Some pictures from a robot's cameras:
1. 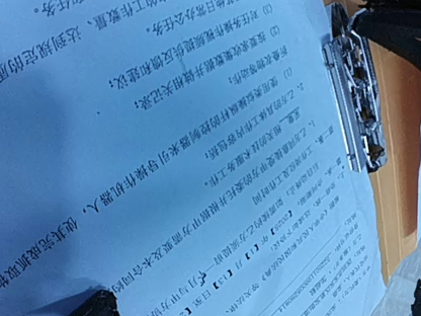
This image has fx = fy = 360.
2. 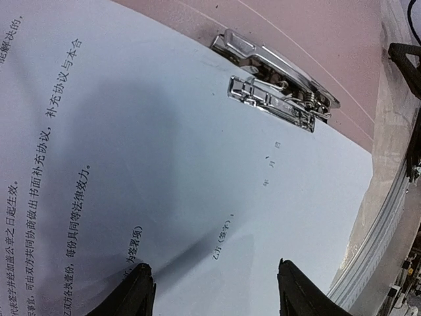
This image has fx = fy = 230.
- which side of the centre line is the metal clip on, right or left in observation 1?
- right
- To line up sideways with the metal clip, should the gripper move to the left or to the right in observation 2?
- right
